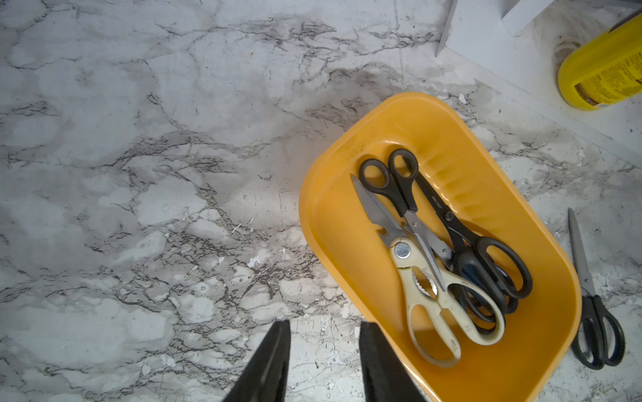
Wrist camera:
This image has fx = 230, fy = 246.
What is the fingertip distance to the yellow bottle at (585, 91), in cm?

38

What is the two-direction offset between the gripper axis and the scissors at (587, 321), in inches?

right 12, down 5

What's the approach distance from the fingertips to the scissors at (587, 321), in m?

0.11

